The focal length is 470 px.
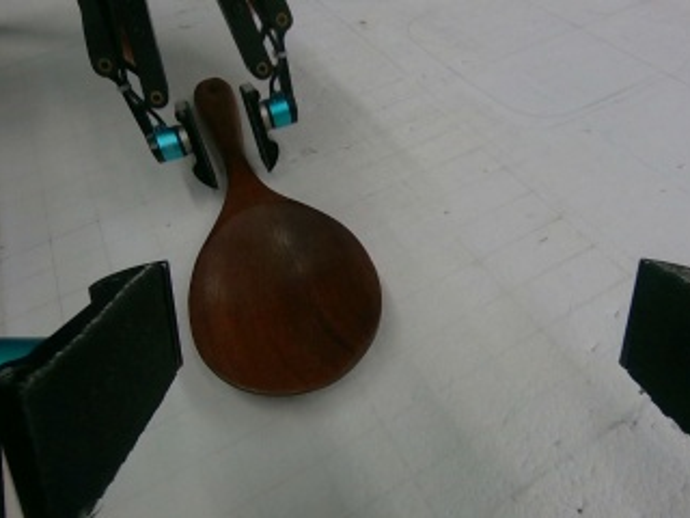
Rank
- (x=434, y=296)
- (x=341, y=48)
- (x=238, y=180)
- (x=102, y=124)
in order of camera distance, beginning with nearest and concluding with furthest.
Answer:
(x=434, y=296) → (x=238, y=180) → (x=102, y=124) → (x=341, y=48)

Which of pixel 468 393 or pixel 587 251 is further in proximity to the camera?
pixel 587 251

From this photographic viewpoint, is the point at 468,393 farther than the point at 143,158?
No

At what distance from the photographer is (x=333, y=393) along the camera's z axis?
0.170m

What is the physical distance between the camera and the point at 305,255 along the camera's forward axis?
0.181 metres

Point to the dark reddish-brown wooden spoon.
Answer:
[283,296]

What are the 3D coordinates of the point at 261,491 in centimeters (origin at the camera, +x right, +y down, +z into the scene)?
(-2.7, 7.5, 15.2)

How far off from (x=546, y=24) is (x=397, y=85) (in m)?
0.123

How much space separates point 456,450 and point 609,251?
0.111 meters

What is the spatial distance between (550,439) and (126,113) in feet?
0.943

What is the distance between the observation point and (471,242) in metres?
0.208

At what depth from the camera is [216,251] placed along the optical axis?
0.185 metres

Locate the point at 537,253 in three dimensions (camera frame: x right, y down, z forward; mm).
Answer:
(83, -2, 201)

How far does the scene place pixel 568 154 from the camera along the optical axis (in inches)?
9.37

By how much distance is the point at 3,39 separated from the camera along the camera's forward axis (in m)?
0.367

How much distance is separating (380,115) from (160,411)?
191 millimetres

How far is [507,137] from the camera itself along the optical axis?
25.0 cm

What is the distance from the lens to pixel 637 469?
0.483 feet
